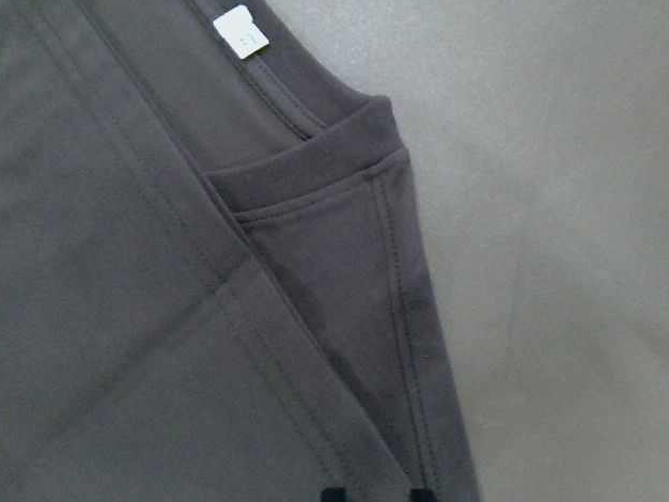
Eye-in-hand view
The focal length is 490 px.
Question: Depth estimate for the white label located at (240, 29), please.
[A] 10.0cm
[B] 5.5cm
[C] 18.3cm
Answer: C

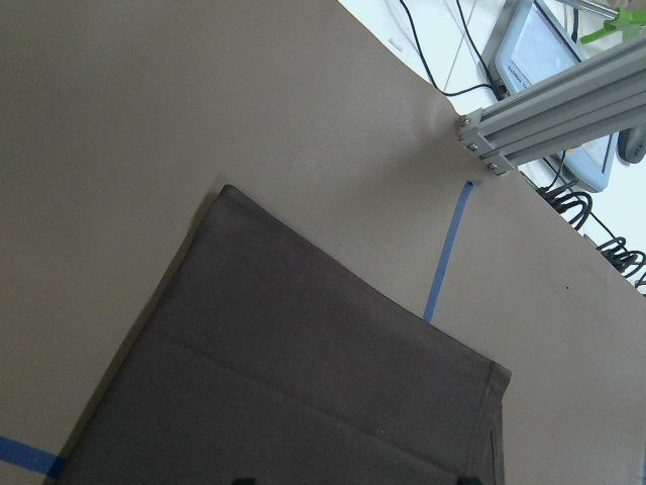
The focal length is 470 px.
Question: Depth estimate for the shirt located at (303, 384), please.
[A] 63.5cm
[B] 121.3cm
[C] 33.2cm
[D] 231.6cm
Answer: C

